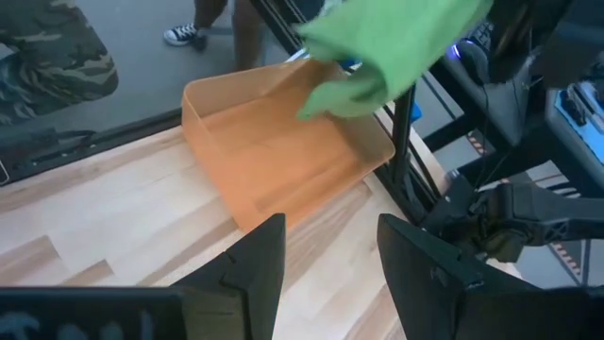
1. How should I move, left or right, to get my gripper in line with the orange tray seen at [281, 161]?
Left, that's it.
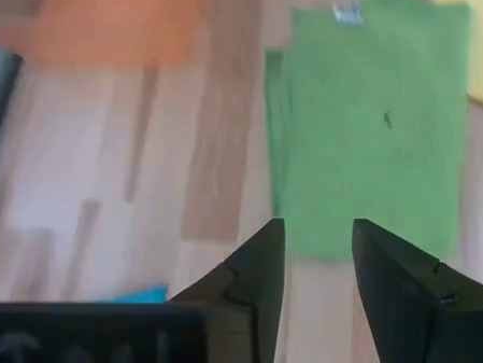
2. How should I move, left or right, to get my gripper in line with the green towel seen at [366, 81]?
Right, that's it.
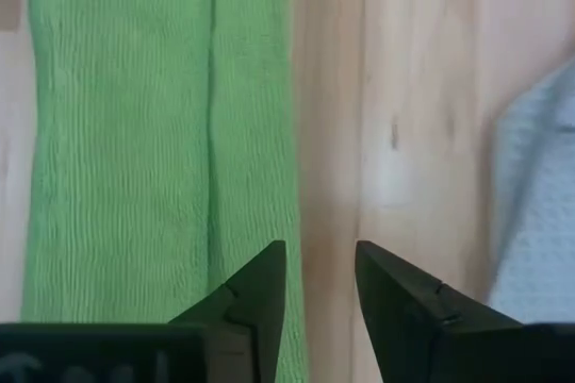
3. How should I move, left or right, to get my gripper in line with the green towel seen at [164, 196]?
Left, that's it.
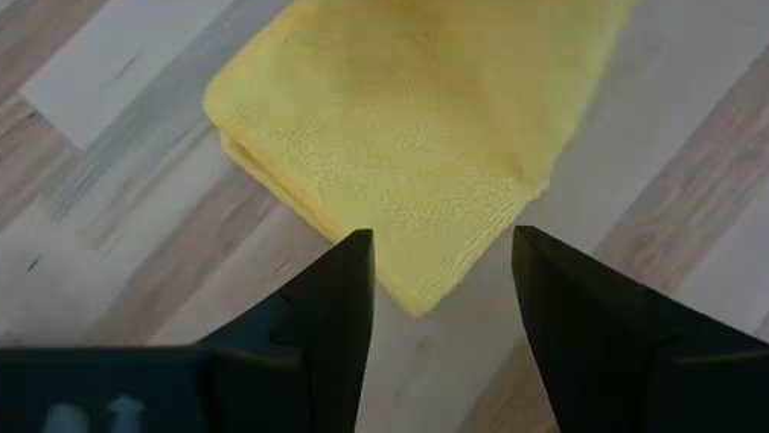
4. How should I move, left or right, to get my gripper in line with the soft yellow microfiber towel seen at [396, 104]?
Left, that's it.
